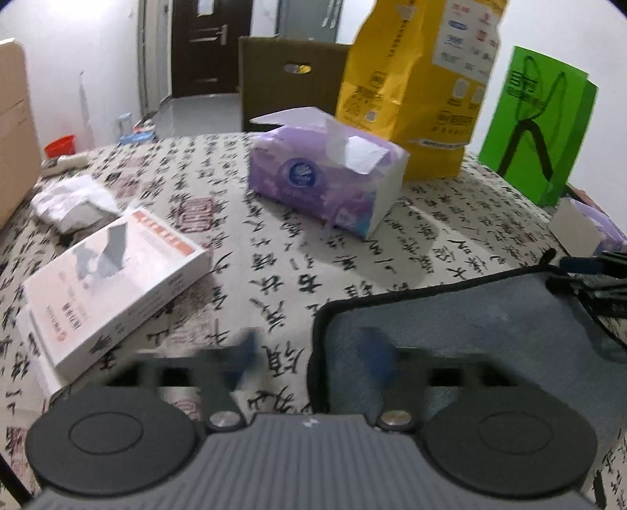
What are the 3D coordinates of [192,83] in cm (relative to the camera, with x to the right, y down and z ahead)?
(-174.8, -260.8, 345.2)

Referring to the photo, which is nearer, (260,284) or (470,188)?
(260,284)

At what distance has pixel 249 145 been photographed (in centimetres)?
39.6

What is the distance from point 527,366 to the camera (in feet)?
0.504

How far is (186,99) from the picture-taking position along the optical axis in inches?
138.45

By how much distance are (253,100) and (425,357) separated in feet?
3.260

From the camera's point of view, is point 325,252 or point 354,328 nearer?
point 354,328

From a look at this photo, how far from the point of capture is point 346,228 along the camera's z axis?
25.7cm

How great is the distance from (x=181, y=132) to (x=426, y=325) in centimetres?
291.9

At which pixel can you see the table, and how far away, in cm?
[298,251], 23.7 cm

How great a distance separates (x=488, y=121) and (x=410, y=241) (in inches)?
40.08

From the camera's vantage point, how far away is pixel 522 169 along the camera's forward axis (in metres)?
0.417

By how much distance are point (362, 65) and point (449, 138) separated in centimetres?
14.2

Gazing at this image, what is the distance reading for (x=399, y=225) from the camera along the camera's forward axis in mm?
283

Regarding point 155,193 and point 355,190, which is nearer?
point 355,190

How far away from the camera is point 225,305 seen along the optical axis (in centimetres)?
19.0

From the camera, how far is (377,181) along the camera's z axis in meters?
0.218

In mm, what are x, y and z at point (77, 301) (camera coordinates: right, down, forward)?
(-151, 25, 143)
